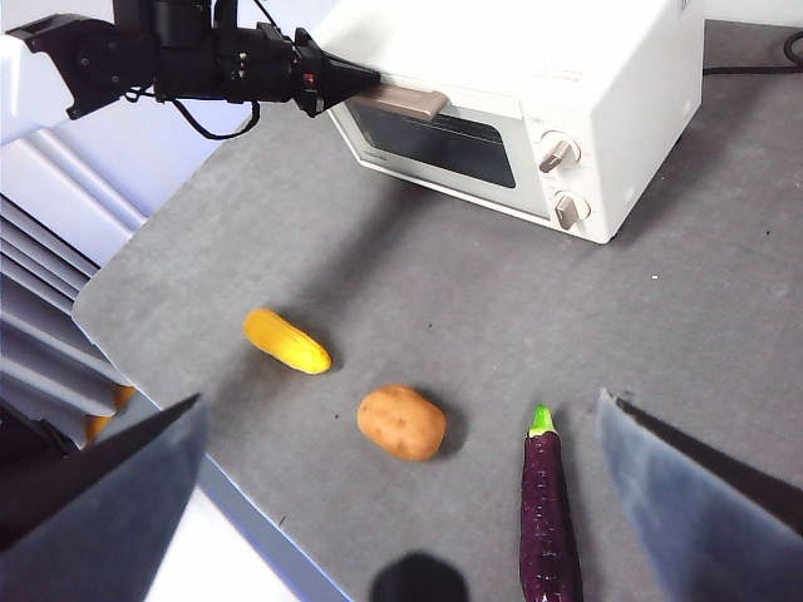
> To nudge the eggplant with the gripper, which way should the gripper head, left or right, from the camera's view?
right
> If a vertical line swept across the image from left to right, which would it hit last: the brown potato or the eggplant?
the eggplant
